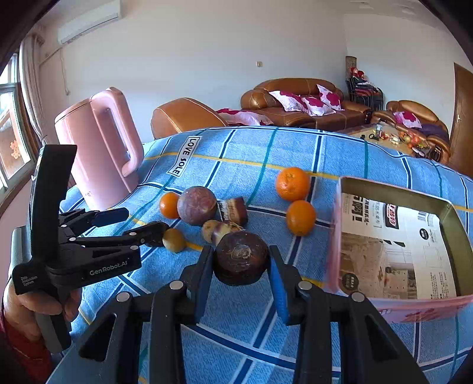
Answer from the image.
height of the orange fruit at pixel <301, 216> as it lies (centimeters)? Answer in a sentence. As it sits, the orange fruit at pixel <301, 216> is 3 centimetres tall.
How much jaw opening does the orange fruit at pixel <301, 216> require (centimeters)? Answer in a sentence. The orange fruit at pixel <301, 216> measures 3 centimetres across.
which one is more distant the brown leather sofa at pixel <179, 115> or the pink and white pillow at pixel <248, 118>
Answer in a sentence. From the camera's viewpoint, the farther of the brown leather sofa at pixel <179, 115> and the pink and white pillow at pixel <248, 118> is the pink and white pillow.
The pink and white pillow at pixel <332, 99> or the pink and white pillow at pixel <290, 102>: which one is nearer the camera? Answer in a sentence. The nearer to the camera, of the pink and white pillow at pixel <332, 99> and the pink and white pillow at pixel <290, 102>, is the pink and white pillow at pixel <290, 102>.
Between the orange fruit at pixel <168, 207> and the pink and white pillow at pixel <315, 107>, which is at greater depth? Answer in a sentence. Of the orange fruit at pixel <168, 207> and the pink and white pillow at pixel <315, 107>, the more distant from the viewpoint is the pink and white pillow.
